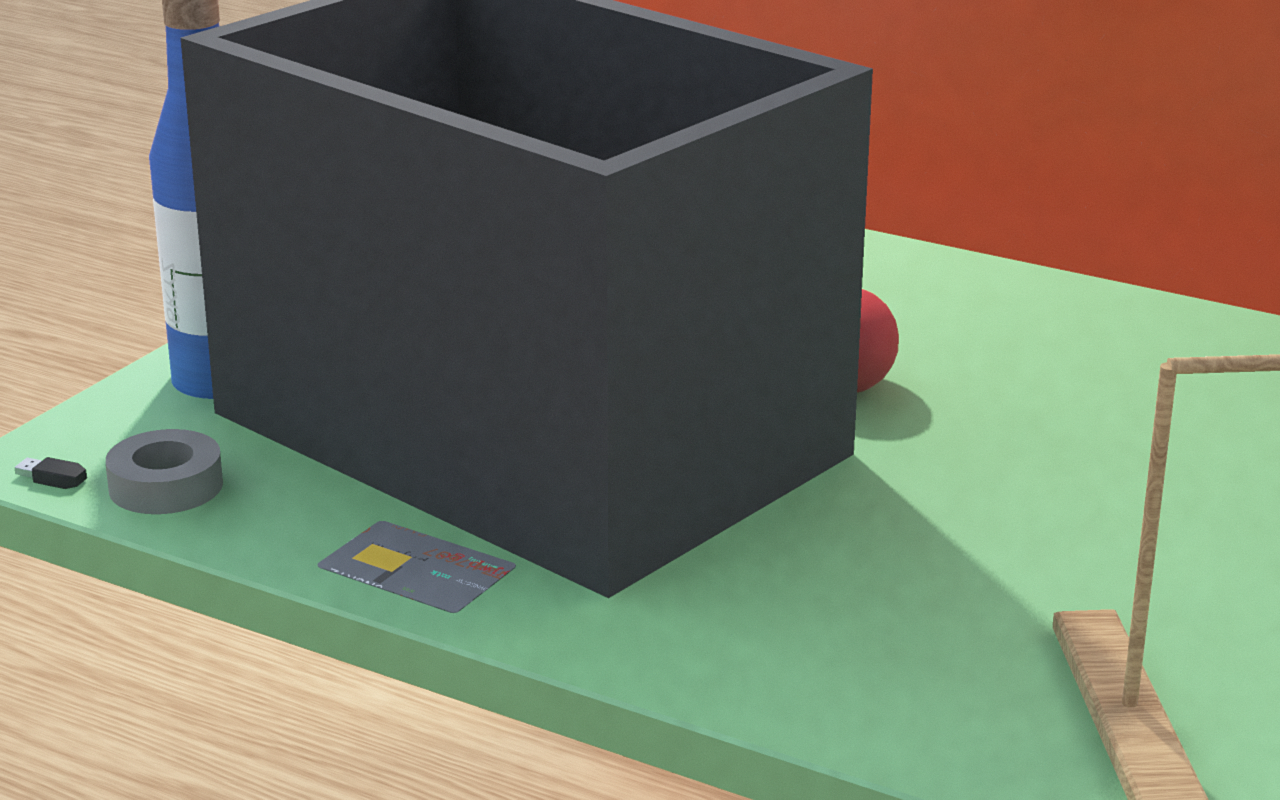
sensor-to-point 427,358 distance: 115.3 cm
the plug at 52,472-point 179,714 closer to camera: the plug at 52,472
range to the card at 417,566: 114.7 cm
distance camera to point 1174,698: 104.5 cm
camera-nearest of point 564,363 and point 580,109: point 564,363
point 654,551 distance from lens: 113.9 cm
